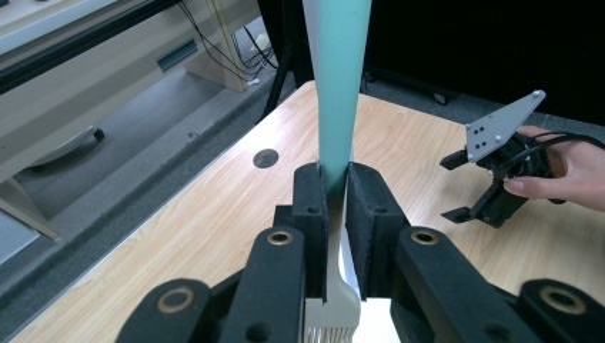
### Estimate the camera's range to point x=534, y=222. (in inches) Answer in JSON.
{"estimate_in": 16.4}

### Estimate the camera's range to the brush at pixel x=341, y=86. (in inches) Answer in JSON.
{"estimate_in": 3.1}

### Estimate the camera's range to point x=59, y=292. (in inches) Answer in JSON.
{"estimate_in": 45.3}

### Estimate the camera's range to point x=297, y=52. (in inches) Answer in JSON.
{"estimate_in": 56.9}

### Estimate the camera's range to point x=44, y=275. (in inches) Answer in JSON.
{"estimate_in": 47.4}

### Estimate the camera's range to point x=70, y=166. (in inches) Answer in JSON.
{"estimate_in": 61.8}

